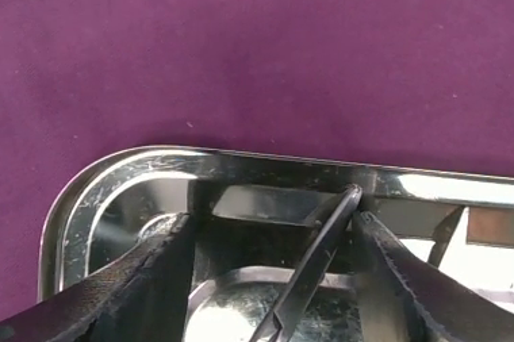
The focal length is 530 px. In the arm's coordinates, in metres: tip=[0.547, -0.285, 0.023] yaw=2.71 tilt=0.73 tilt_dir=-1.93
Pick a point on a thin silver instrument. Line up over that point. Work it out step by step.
Thin silver instrument: at (302, 284)
Going straight down, the gripper lands at: (274, 219)
Error right in the picture ≈ 0.008 m
Error up in the picture ≈ -0.016 m
Picture right, in the arm's axes = (cos(yaw), sin(yaw)) = (cos(2.71), sin(2.71)) = (-0.908, 0.418)
Picture up, in the arm's axes = (-sin(yaw), cos(yaw)) = (-0.418, -0.908)
Move = error right × picture right + error up × picture up = 0.008 × (-0.908, 0.418) + (-0.016) × (-0.418, -0.908) = (-0.001, 0.018) m
Goal = tip + move = (0.547, -0.285) + (-0.001, 0.018) = (0.546, -0.267) m
Length of the move = √((-0.001)² + 0.018²) = 0.018 m
Lined up already (within 0.02 m)? 0.018 < 0.02, so yes
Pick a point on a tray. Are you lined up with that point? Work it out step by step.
Tray: at (133, 176)
Going straight down, the gripper lands at: (274, 219)
Error right in the picture ≈ -0.039 m
Error up in the picture ≈ 0.012 m
Picture right, in the arm's axes = (cos(yaw), sin(yaw)) = (cos(2.71), sin(2.71)) = (-0.908, 0.418)
Picture up, in the arm's axes = (-sin(yaw), cos(yaw)) = (-0.418, -0.908)
Move = error right × picture right + error up × picture up = -0.039 × (-0.908, 0.418) + 0.012 × (-0.418, -0.908) = (0.030, -0.027) m
Goal = tip + move = (0.547, -0.285) + (0.030, -0.027) = (0.577, -0.312) m
Length of the move = √(0.030² + (-0.027)²) = 0.040 m
Lined up (within 0.02 m)? 0.040 ≥ 0.02, so no
